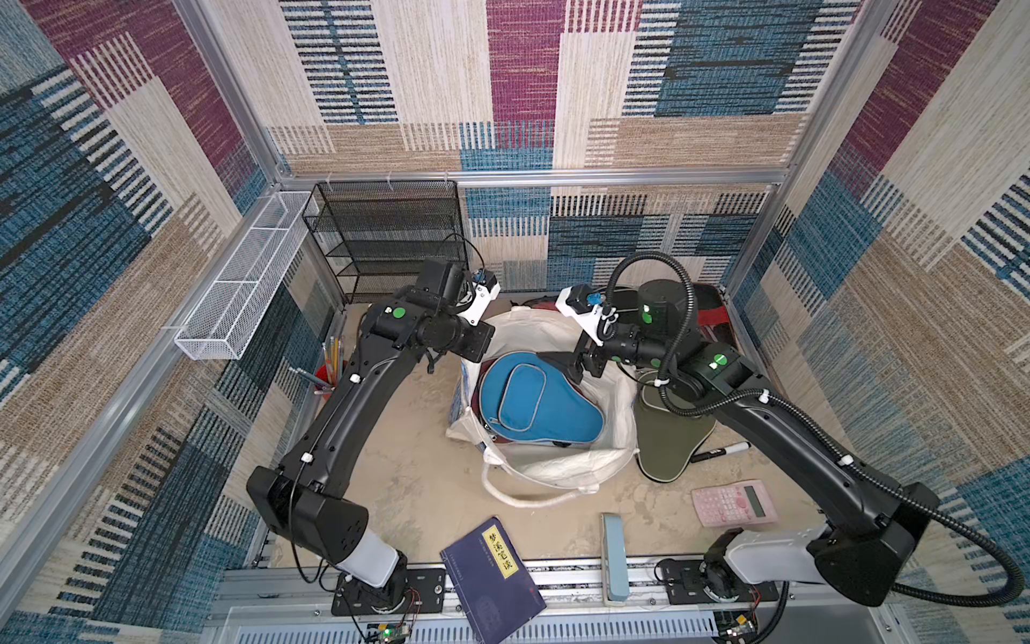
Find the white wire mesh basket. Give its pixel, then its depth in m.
(221, 324), 0.714 m
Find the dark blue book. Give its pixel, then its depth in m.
(486, 572), 0.763 m
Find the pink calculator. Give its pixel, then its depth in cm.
(738, 503), 83.0 cm
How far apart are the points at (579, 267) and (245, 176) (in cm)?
84.0
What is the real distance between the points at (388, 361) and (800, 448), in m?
0.467
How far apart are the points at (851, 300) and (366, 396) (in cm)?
91.7
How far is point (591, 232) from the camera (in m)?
1.114
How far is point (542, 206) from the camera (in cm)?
104.9
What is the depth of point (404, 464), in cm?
91.1
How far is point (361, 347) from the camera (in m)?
0.488
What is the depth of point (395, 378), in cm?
48.2
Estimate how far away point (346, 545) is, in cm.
45.6
